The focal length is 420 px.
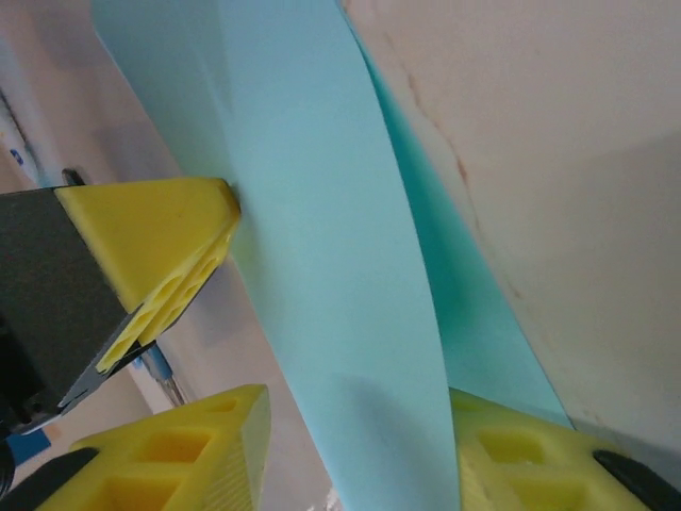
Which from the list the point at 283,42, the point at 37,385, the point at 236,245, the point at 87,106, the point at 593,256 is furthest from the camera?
the point at 87,106

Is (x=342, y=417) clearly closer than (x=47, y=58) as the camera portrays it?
Yes

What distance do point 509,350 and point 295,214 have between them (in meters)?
0.06

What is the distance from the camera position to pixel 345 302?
0.360ft

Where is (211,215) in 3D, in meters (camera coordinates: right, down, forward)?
(-0.036, -0.011, 0.119)

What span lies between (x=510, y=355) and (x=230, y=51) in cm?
9.4

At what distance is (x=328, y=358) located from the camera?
0.13 metres

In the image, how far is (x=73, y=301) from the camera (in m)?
0.10

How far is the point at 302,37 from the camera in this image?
0.08 meters

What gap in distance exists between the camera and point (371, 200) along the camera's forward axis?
8.8 centimetres

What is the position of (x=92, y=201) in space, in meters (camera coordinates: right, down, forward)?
(-0.061, -0.013, 0.103)

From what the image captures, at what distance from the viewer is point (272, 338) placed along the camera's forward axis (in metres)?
0.15

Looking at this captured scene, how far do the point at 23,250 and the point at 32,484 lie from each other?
2.70 inches

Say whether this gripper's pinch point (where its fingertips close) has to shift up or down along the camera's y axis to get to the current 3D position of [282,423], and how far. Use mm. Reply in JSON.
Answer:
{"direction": "down", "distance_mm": 45}

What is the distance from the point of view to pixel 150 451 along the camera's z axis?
2.74 inches

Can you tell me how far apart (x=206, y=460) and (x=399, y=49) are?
7.1 cm

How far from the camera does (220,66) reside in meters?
0.11

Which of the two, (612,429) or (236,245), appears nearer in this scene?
(612,429)

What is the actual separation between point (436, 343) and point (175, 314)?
0.10m

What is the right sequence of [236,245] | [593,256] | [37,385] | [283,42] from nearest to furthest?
1. [593,256]
2. [283,42]
3. [37,385]
4. [236,245]

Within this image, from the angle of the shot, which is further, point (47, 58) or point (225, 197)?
point (47, 58)

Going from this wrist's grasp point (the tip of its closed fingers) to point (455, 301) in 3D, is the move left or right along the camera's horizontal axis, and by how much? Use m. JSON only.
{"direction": "right", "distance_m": 0.022}

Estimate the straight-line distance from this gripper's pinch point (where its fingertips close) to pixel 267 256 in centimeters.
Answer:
5.6

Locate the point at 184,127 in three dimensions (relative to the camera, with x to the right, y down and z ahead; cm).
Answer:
(-5.1, -4.2, 13.8)

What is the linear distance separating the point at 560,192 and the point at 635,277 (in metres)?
0.01

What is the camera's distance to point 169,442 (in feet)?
0.24

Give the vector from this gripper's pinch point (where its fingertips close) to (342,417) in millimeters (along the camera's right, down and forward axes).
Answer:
(0, 20, 43)
